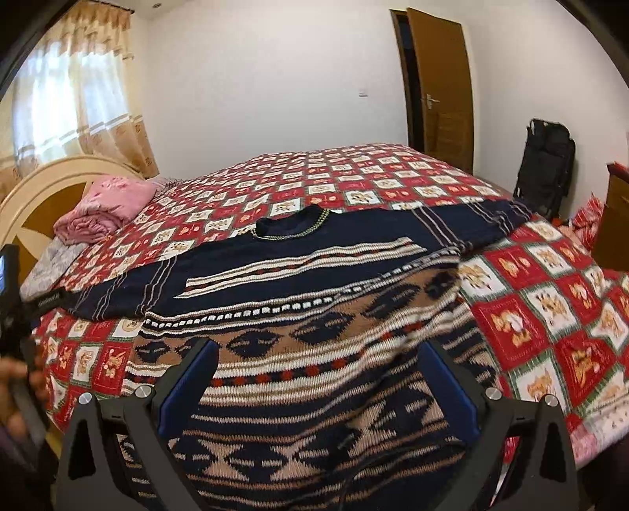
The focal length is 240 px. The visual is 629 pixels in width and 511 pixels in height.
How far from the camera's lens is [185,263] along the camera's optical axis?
1.410 ft

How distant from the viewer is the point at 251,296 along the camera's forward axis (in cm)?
32.1

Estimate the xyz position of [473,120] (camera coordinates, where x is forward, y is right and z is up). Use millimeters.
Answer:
(1892, 1766, 1685)

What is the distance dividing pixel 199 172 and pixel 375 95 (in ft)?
6.135

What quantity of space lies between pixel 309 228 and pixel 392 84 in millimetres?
2374

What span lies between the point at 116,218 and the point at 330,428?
3.963 feet

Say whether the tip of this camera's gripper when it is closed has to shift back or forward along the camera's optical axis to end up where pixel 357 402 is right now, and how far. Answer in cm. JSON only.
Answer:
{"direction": "forward", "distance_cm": 4.8}

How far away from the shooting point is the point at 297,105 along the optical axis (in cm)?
184.2

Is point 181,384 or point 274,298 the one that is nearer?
point 181,384

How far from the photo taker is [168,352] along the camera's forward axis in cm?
24.9

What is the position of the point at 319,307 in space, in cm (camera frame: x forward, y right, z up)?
(28.5, 0.3, -4.4)

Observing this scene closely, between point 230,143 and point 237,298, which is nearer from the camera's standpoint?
point 237,298

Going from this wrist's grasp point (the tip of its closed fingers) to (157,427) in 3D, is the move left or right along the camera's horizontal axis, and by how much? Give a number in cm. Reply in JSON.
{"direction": "left", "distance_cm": 5.1}

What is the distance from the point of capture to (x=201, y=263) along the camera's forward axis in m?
0.416

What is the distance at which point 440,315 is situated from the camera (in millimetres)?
233

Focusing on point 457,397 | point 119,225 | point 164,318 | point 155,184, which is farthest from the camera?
point 155,184

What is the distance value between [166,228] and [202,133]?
1698mm

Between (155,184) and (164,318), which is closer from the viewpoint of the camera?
(164,318)

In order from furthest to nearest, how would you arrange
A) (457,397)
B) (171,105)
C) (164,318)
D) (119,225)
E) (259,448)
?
(171,105) > (119,225) > (164,318) > (259,448) > (457,397)

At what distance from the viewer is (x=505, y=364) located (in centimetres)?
18.2

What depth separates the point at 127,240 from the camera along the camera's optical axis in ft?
2.191

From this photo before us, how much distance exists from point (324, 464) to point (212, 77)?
253.4 centimetres

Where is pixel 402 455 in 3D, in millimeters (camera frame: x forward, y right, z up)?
(142, 68, -148)

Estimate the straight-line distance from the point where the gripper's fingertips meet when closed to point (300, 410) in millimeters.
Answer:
112

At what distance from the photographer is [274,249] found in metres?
0.406

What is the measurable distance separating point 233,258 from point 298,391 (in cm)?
27.7

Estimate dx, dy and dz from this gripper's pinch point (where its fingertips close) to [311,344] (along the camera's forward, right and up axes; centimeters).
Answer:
(10.7, -0.7, -3.8)
